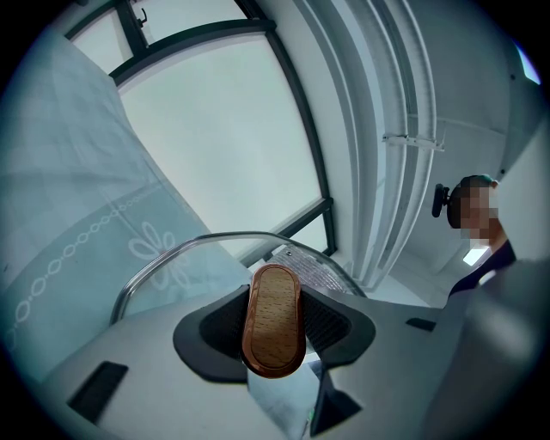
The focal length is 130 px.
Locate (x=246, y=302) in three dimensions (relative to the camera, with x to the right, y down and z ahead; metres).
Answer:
(-0.021, 0.062, 0.090)

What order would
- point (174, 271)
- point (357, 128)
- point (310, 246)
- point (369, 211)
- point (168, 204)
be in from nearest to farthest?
1. point (174, 271)
2. point (168, 204)
3. point (357, 128)
4. point (369, 211)
5. point (310, 246)

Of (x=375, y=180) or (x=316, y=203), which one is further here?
(x=316, y=203)

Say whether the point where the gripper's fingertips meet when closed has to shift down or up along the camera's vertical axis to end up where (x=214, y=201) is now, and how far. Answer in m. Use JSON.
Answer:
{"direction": "up", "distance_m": 0.198}

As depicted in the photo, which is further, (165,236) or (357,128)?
(357,128)

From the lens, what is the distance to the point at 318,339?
0.065 meters

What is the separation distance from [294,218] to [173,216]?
3.461 feet

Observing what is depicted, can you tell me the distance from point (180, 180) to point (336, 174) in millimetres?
1212

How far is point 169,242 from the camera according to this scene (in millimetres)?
257

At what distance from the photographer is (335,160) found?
3.167 feet

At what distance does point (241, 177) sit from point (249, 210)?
10.80 inches

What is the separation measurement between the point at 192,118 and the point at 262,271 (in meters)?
0.957

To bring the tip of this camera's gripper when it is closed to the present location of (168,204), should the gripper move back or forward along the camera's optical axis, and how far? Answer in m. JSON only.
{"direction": "forward", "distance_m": 0.239}

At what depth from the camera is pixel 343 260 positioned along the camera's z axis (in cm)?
172.4

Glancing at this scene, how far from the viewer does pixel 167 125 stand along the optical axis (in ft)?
1.757

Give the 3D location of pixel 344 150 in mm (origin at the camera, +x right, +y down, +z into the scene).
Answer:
(524, -530, 831)

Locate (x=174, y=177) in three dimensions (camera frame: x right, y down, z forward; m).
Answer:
(-0.632, -0.281, 0.683)

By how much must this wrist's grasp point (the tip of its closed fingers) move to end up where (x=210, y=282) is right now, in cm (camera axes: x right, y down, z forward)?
(-18.4, 11.5, 21.1)

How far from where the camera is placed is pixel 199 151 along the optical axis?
2.278 ft

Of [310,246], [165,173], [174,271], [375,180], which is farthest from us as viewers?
[310,246]

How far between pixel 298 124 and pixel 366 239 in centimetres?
153.9

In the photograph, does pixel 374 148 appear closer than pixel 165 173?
No

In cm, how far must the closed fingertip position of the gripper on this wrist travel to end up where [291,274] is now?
1.7

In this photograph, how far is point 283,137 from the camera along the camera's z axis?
35.22 inches

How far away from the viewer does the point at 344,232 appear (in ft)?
4.781

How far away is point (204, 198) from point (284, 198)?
656 mm

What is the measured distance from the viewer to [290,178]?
1074mm
